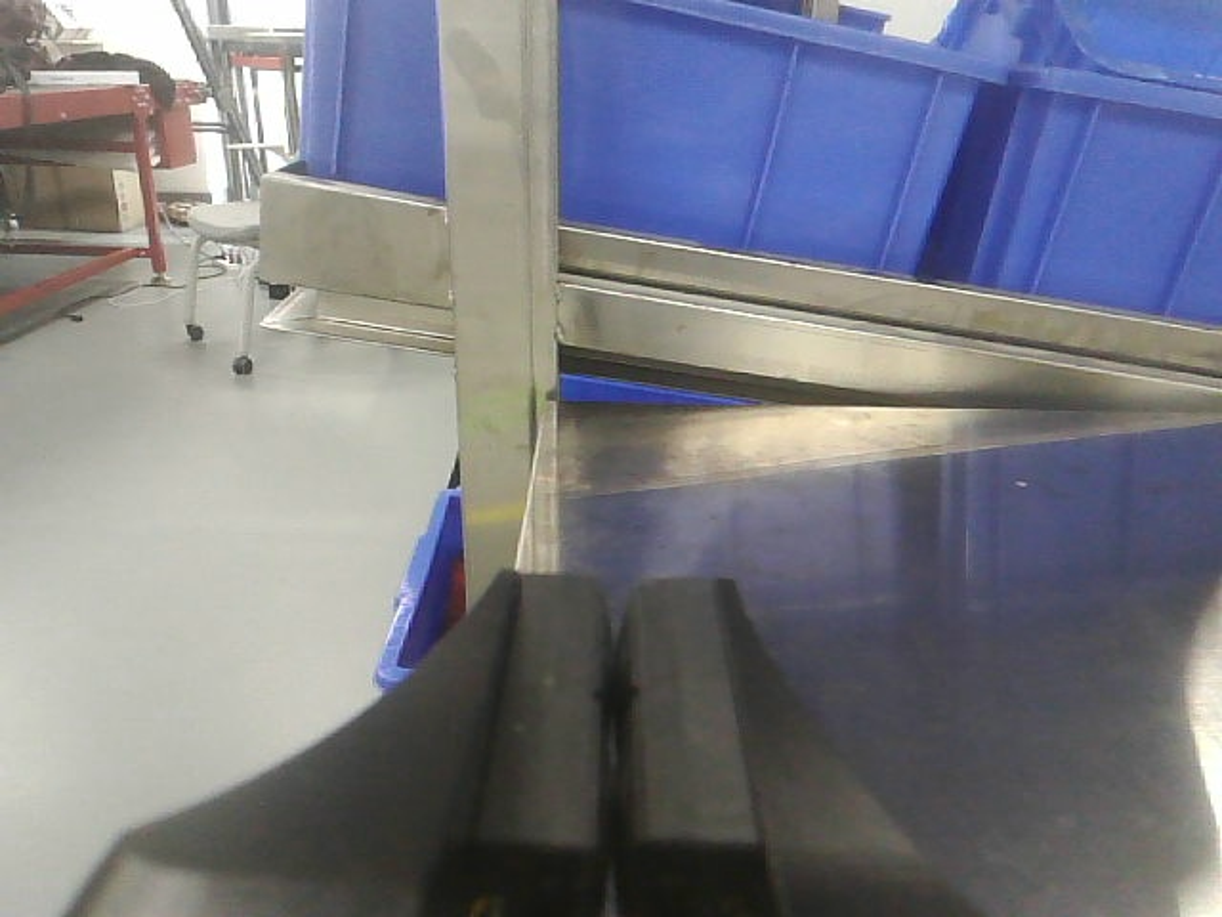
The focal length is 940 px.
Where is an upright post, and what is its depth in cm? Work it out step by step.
Location: (501, 287)
Endpoints: (453, 300), (554, 300)
Size in the image = 554 - 453 = 101 px
Real size ≈ 6.4 cm
Distance = focal length × real size / size in the image = 940 × 6.4 / 101 = 59.6 cm
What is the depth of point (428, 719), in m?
0.083
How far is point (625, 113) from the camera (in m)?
0.651
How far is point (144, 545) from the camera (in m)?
1.771
